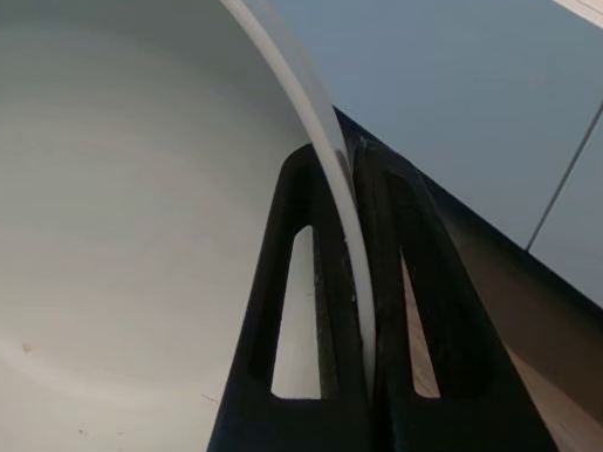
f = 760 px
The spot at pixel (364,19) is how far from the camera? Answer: 88.6 centimetres
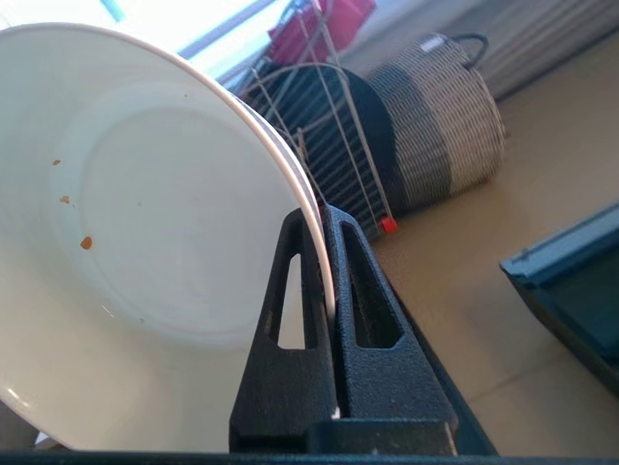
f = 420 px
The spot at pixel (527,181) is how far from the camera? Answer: 104.8 centimetres
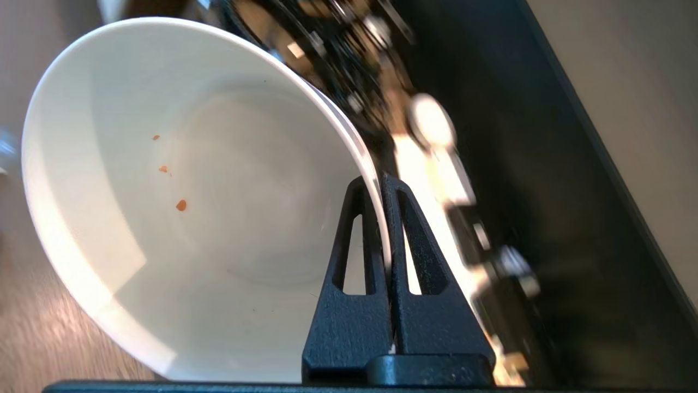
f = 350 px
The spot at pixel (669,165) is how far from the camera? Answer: 48.8 centimetres
